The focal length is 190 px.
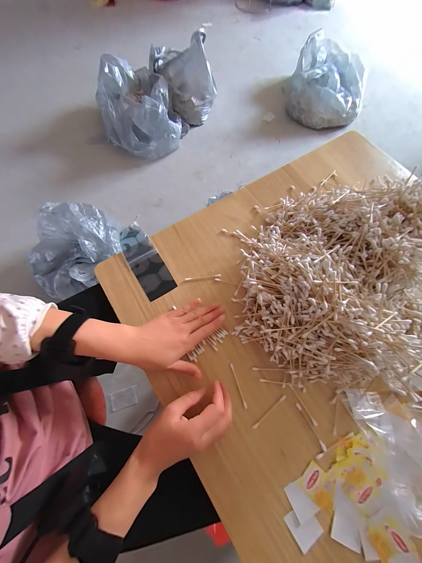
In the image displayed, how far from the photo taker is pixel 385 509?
10.37 inches

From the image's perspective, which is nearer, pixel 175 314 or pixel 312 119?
pixel 175 314

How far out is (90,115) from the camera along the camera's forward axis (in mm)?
1170

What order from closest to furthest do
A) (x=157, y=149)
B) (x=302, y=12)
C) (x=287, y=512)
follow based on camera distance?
(x=287, y=512)
(x=157, y=149)
(x=302, y=12)

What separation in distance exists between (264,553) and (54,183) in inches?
65.93

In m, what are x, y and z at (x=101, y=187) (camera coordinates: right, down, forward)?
(-0.643, -0.553, 1.110)

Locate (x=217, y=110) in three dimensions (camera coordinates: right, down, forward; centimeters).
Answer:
(4.9, -119.7, 132.1)

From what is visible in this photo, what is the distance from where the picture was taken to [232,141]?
124.7 cm

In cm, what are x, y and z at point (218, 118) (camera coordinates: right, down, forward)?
(5.4, -112.5, 130.4)

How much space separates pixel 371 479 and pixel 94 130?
1767 mm

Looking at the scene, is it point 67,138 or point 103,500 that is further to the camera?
point 67,138

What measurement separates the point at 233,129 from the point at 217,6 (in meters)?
1.427

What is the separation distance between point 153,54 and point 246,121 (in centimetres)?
68.6

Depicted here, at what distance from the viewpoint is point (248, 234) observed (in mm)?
410

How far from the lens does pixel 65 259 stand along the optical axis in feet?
2.751

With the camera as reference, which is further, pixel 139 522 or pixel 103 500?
pixel 139 522

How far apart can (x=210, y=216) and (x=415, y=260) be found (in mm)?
364

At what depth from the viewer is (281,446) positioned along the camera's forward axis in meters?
0.293

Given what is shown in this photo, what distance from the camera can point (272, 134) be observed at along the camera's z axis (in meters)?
1.226

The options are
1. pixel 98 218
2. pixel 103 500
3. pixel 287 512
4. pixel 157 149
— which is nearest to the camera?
pixel 103 500

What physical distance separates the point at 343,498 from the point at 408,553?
0.089m

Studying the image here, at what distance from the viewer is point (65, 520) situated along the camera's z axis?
0.710 feet

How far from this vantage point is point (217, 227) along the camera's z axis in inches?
16.42
